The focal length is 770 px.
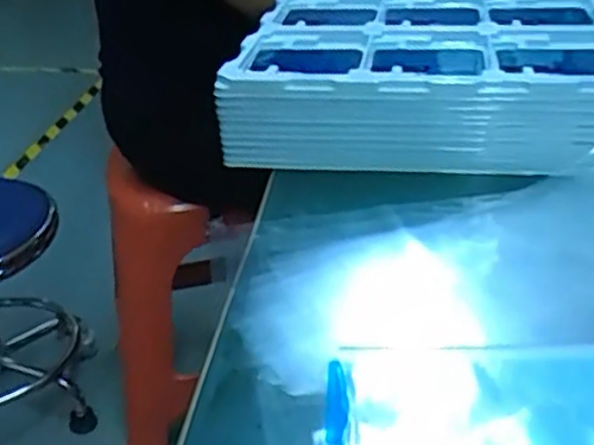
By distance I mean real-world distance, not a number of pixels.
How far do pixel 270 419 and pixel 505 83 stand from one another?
12.04 inches

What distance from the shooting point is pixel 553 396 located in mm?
313

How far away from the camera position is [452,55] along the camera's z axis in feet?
2.086

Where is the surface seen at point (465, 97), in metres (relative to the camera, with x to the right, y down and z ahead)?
(0.120, -0.089, 0.543)

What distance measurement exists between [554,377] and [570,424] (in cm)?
2.4

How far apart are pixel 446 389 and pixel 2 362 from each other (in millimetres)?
1180

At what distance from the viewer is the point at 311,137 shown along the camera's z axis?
0.581 metres

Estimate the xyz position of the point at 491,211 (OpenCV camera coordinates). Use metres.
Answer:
(0.129, -0.007, 0.503)

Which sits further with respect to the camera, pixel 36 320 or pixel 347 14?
pixel 36 320

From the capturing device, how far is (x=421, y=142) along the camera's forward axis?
0.569m

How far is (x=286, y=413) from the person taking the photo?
37.3 cm

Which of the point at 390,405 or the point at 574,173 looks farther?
the point at 574,173

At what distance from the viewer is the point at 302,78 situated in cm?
56.5

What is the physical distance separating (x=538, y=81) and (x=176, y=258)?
2.263 ft

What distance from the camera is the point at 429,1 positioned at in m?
0.729

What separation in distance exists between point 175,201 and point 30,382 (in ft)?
1.530

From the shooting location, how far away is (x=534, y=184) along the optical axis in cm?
54.5

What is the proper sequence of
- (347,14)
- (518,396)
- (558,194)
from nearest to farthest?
(518,396), (558,194), (347,14)

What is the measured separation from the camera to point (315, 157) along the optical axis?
587mm

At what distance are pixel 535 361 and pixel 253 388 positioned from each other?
14.1 centimetres

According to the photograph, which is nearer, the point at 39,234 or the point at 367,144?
the point at 367,144

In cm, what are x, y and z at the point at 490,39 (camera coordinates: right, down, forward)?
(15.7, -14.9, 61.6)

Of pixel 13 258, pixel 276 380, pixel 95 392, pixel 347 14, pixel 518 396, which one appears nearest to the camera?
pixel 518 396
